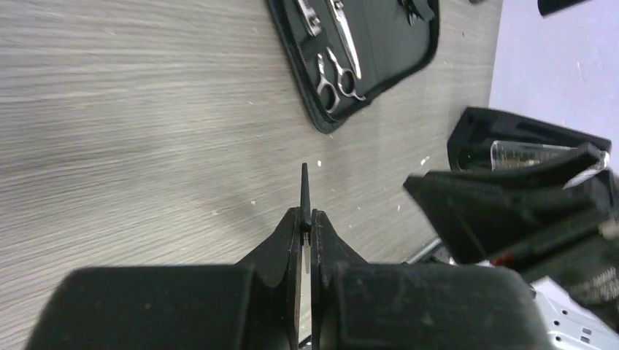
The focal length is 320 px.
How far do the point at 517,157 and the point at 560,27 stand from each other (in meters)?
0.29

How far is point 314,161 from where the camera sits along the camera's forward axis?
29.9 cm

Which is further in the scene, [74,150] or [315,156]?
[315,156]

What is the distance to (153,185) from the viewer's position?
19.6 cm

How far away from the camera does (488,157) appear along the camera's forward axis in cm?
50.7

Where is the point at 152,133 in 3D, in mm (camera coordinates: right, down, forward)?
(-95, -26, 190)

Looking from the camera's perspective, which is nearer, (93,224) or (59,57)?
(59,57)

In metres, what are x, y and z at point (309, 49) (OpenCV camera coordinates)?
(0.000, -0.103, 0.258)

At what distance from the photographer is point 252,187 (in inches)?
9.89

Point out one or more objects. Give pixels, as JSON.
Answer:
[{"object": "comb", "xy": [305, 186]}]

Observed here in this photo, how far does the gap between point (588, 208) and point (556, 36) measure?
0.57 m

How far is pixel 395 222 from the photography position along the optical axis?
1.441 ft

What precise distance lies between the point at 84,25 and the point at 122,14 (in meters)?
0.02

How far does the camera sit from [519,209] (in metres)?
0.20

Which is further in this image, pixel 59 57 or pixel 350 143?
pixel 350 143

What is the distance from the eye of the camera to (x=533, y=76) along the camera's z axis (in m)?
0.61

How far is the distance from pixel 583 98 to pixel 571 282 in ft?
1.75

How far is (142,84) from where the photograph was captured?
18.2cm
